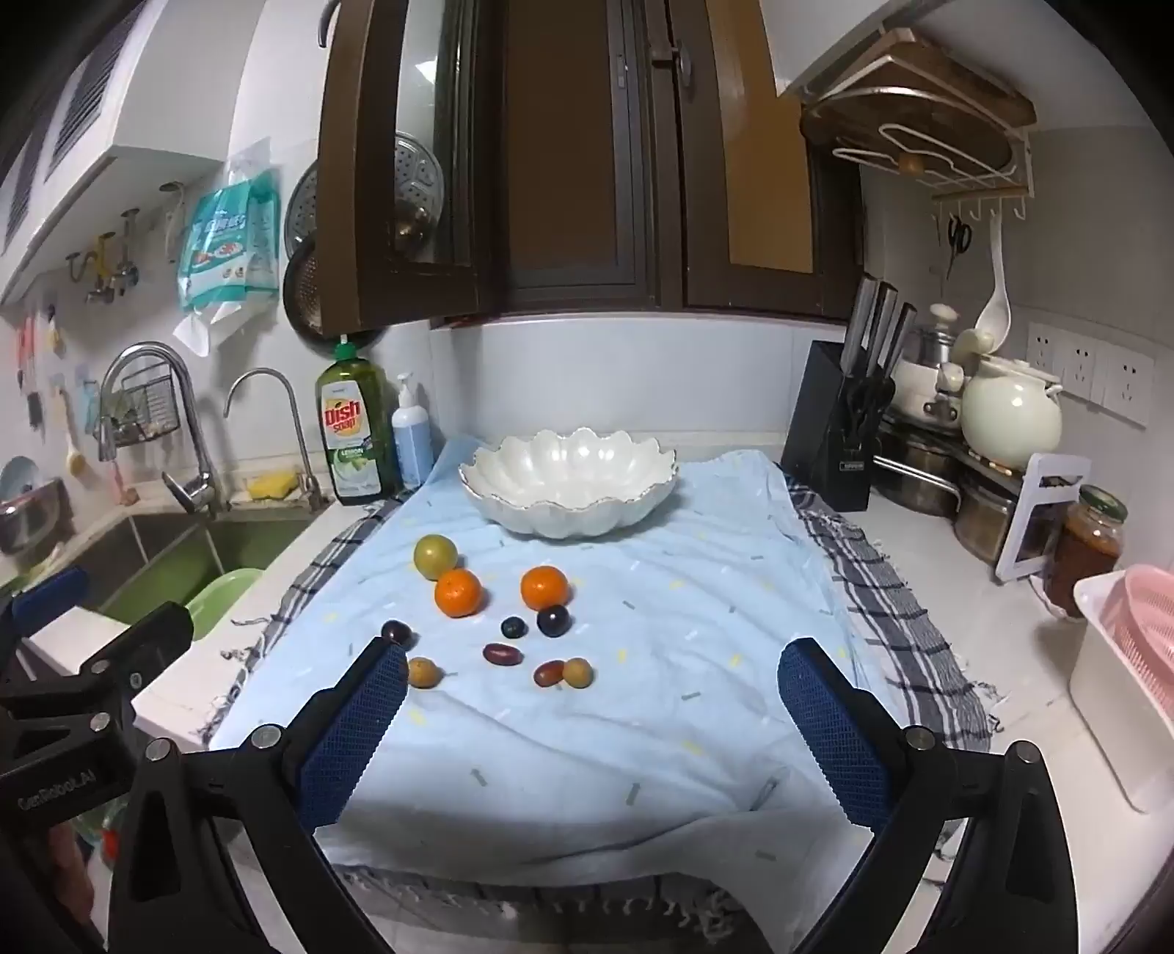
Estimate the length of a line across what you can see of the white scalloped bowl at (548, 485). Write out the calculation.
Physical span ≈ 26.9 cm
Edges: (466, 489), (676, 477)
Span in pixels = √((676 - 466)² + (489 - 477)²) = 210 px
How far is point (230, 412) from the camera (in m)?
0.682
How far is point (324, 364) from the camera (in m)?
0.659
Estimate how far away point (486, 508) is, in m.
0.519
